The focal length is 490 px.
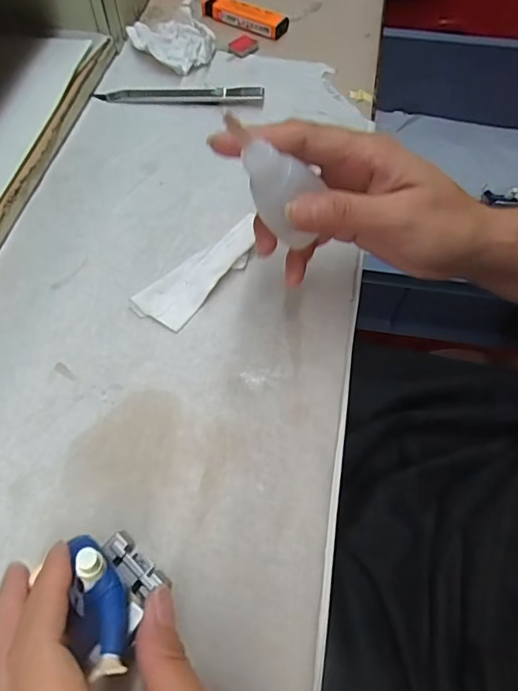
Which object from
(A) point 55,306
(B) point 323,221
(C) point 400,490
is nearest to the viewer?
(B) point 323,221

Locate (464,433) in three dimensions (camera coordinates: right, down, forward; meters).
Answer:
(0.146, 0.062, 0.355)

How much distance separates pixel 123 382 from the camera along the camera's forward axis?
0.870 feet

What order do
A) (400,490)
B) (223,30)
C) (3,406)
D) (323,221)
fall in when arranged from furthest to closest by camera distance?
(223,30) → (400,490) → (3,406) → (323,221)

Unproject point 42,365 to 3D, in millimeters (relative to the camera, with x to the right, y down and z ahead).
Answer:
(-120, 11, 270)

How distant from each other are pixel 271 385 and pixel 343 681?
0.168m

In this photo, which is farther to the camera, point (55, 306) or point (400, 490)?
point (400, 490)

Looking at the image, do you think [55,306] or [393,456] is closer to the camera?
[55,306]

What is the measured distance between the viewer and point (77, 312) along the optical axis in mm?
287

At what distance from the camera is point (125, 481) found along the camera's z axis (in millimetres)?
240

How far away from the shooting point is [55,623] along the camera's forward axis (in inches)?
6.21

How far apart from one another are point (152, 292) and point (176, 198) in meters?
0.084

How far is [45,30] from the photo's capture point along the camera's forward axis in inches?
15.40

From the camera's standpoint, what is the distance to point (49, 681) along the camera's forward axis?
144 millimetres

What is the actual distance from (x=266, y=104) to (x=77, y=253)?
0.191 m

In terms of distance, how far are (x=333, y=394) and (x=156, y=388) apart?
95 mm

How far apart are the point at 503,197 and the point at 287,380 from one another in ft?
1.556

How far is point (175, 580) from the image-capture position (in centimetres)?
22.0

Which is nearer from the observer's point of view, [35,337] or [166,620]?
[166,620]

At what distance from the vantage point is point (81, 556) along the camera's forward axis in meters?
0.165

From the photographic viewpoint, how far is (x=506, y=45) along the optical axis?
0.651 m

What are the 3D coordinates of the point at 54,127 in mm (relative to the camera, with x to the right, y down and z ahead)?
(-145, -154, 341)

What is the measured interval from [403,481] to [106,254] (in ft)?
0.815
